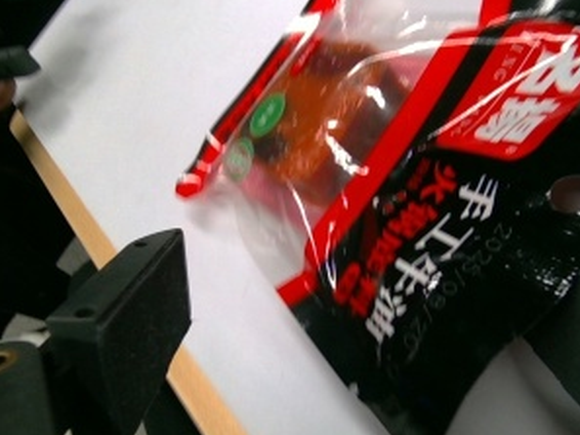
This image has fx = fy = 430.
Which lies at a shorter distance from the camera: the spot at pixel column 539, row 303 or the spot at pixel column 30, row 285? the spot at pixel column 539, row 303
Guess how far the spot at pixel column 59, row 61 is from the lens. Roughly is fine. ~0.43 m
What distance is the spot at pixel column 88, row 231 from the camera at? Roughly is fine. ~0.25 m
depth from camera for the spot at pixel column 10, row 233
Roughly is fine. ~0.49 m
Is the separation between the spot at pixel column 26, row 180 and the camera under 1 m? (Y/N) Y
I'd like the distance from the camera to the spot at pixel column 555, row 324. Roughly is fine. ~0.07 m
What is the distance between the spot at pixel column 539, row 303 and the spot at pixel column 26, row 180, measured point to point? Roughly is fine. ~0.53 m
